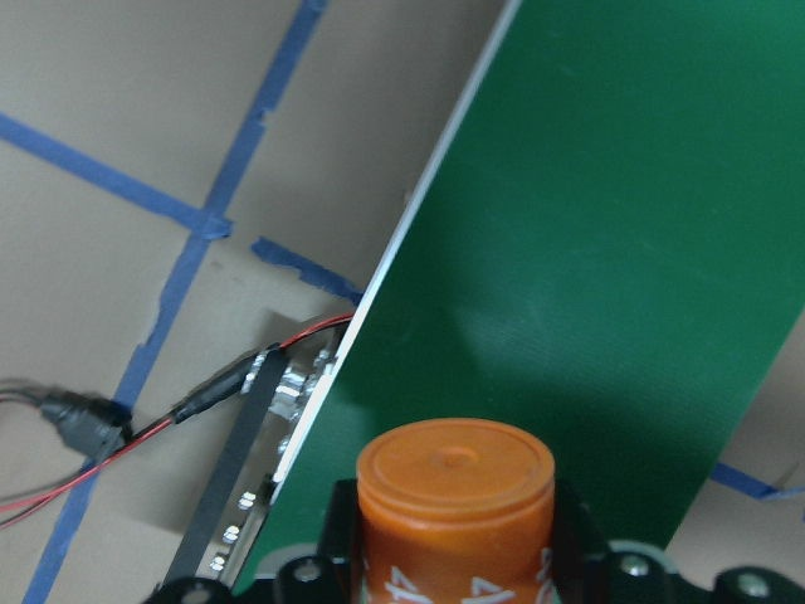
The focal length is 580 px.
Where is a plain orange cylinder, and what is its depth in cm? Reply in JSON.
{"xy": [457, 491], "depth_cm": 12.6}
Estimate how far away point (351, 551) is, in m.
0.124
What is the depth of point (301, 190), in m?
0.263
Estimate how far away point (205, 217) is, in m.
0.261
